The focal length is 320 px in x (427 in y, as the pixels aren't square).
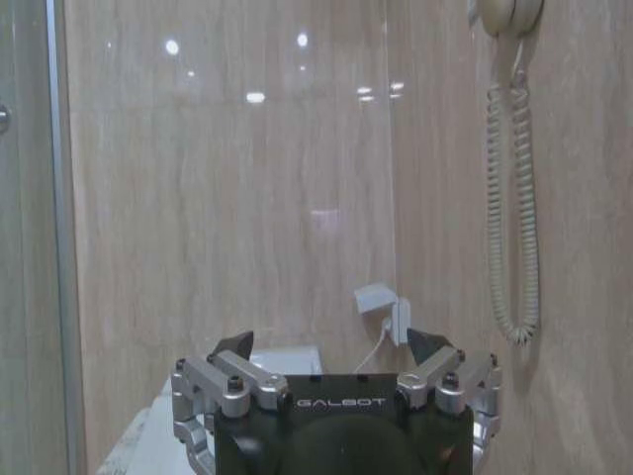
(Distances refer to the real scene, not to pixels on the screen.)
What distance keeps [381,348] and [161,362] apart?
2.308 feet

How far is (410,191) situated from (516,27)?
48.2 cm

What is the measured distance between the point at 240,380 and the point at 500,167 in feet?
1.306

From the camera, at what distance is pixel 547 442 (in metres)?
0.375

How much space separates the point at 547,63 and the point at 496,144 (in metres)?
0.083

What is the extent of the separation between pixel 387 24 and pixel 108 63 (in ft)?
3.002

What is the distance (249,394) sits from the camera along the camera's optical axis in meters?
0.134

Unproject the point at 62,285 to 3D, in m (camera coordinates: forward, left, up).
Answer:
(0.979, 0.798, -0.099)

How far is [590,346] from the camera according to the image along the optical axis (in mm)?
314

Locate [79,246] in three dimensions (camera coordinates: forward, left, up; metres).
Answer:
(1.015, 0.773, -0.009)

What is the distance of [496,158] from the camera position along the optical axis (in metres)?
0.407

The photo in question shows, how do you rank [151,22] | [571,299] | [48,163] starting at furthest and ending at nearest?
[151,22], [48,163], [571,299]

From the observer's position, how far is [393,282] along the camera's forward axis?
40.62 inches

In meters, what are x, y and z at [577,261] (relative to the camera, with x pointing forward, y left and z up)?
(0.329, -0.268, -0.015)

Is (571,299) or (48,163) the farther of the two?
(48,163)

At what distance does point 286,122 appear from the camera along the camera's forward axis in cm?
102.0

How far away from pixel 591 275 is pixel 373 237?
2.378 feet

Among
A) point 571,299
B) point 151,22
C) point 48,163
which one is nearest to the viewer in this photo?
point 571,299

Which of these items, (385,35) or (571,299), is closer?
(571,299)

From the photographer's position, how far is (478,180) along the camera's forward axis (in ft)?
1.721

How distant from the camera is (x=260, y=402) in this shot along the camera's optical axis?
0.435ft

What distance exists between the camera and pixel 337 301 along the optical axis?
102.8 cm
